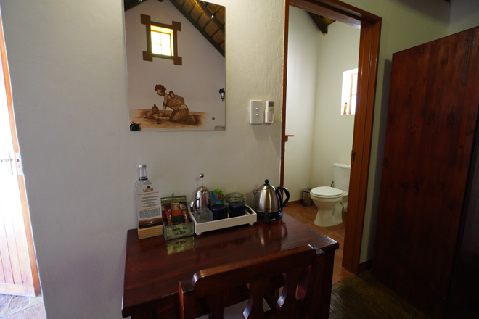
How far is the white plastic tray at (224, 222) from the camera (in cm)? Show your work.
Opposite edges: (193, 222), (257, 217)
Physical span ≈ 31.5 cm
Span in pixels = sqrt((257 - 193)^2 + (222 - 217)^2) = 64 px
Focal length ≈ 210 px
Depth = focal length * physical span / span in pixels = 210 * 31.5 / 64 = 103.4 cm
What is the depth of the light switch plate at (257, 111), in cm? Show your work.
Opposite edges: (256, 100), (256, 124)
Physical span ≈ 14.0 cm
Span in pixels = 124 - 100 = 24 px
Depth = focal length * physical span / span in pixels = 210 * 14.0 / 24 = 122.5 cm
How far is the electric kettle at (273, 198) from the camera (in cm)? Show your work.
Opposite edges: (254, 196), (289, 196)
Physical span ≈ 19.4 cm
Span in pixels = 289 - 254 = 35 px
Depth = focal length * physical span / span in pixels = 210 * 19.4 / 35 = 116.4 cm
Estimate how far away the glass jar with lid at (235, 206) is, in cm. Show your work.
Opposite edges: (235, 192), (235, 216)
Physical span ≈ 12.9 cm
Span in pixels = 216 - 192 = 24 px
Depth = focal length * physical span / span in pixels = 210 * 12.9 / 24 = 112.9 cm
